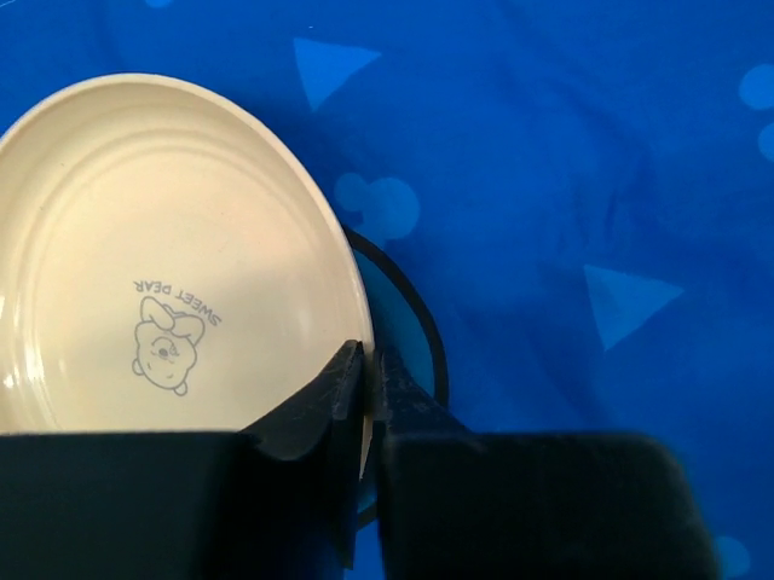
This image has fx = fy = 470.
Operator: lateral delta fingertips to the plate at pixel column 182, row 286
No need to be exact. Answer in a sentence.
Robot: The horizontal offset in the image from the tool tip to the plate at pixel column 182, row 286 is 7cm left.
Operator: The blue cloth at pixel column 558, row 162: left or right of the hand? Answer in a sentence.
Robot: The side of the gripper that the blue cloth at pixel column 558, row 162 is on is the right.
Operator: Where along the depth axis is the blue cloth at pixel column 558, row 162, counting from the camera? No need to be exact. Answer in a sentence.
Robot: Measured from the camera, the blue cloth at pixel column 558, row 162 is 18cm away.
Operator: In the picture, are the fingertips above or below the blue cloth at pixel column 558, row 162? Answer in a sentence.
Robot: In the picture, the fingertips are below the blue cloth at pixel column 558, row 162.
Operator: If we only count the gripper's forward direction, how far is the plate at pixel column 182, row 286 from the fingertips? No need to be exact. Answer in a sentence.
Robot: Counting only the direction the gripper points, the plate at pixel column 182, row 286 is ahead of the jaw tips by 3cm.
